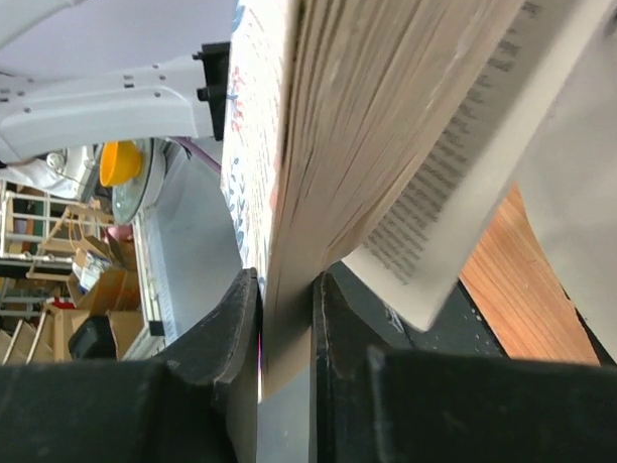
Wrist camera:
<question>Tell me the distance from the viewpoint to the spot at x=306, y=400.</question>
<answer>Approximately 42.3 cm</answer>
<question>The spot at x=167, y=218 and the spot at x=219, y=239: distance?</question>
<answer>Approximately 21.9 cm</answer>
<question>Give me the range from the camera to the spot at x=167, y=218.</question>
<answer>Approximately 81.0 cm</answer>
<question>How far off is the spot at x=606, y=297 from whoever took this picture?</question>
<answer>Approximately 21.3 cm</answer>
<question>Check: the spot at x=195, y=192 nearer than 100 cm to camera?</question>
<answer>Yes</answer>
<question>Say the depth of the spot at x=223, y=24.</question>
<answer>Approximately 66.0 cm</answer>
